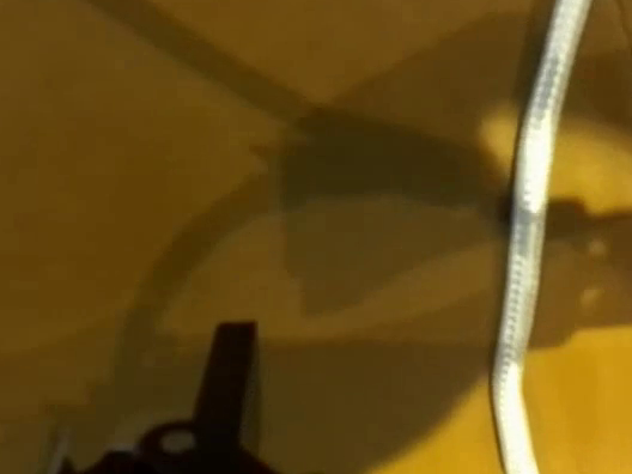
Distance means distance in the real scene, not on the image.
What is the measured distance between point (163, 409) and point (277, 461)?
28 millimetres

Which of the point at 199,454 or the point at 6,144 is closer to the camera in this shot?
the point at 199,454

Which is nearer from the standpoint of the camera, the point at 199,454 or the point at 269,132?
the point at 199,454

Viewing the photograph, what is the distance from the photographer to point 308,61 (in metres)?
0.16

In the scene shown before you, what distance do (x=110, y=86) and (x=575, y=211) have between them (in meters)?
0.09

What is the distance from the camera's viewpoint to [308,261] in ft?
0.57

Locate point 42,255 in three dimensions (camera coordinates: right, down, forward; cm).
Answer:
(-5.2, 0.4, 16.8)

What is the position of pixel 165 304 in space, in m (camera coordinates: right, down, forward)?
(-0.030, 0.013, 0.174)

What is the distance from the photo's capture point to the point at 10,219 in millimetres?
165

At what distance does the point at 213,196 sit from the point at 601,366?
0.303 ft

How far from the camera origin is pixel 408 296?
18.0 cm

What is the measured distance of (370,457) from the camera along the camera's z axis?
0.19 meters

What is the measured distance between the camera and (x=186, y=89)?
161 mm

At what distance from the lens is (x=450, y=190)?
173mm

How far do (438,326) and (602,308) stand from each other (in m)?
0.04

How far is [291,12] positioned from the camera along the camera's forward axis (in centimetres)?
15.9

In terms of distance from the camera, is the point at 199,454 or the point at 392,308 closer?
the point at 199,454

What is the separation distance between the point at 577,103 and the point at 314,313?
0.07 metres

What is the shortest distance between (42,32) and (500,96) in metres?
0.08

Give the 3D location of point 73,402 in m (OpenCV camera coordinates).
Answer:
(-0.049, 0.034, 0.178)

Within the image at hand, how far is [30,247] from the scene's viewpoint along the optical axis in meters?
0.17
